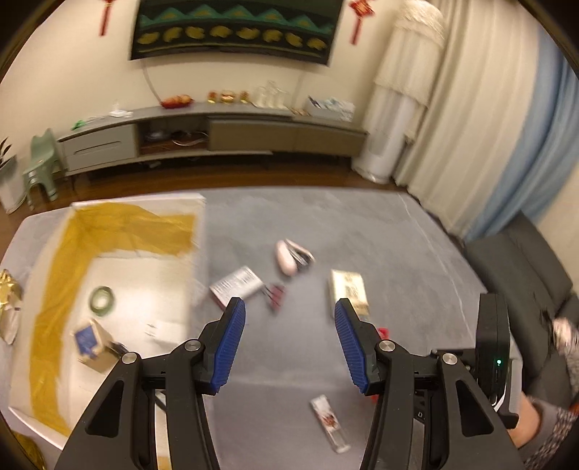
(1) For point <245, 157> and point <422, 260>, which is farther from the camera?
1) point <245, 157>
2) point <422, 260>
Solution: 1
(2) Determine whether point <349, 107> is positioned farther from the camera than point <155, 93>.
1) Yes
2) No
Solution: 1
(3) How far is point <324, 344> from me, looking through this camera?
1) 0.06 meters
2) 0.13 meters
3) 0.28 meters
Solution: 3
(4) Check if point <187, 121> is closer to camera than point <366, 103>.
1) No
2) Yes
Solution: 2
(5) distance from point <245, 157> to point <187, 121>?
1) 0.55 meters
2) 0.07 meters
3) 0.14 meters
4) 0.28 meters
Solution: 1
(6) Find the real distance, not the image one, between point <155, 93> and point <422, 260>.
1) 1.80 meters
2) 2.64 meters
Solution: 1
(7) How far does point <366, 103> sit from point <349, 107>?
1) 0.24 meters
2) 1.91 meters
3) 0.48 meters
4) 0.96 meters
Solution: 1
